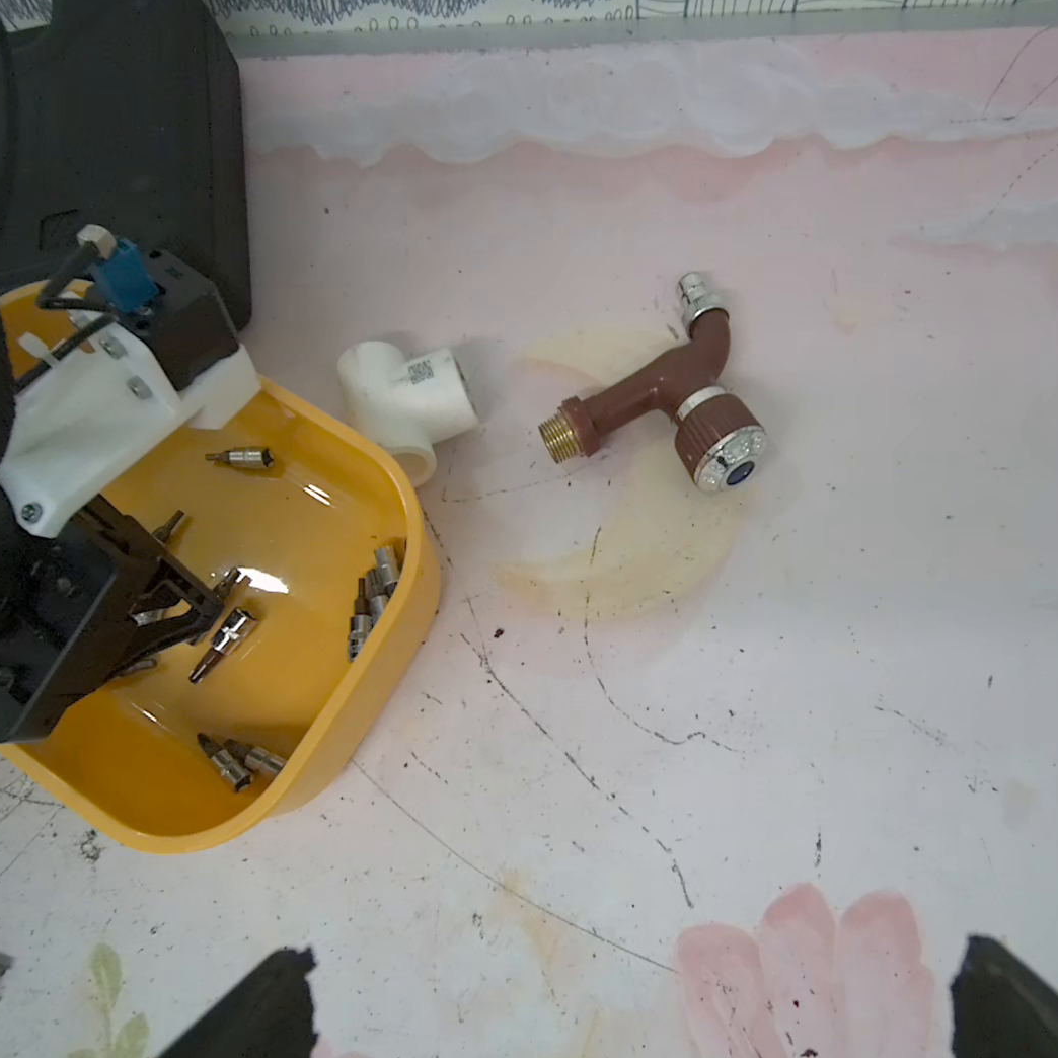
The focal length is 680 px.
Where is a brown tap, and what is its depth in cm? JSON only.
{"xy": [719, 434], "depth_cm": 29.9}
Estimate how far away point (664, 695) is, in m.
0.309
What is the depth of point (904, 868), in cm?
28.5
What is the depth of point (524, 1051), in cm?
27.6
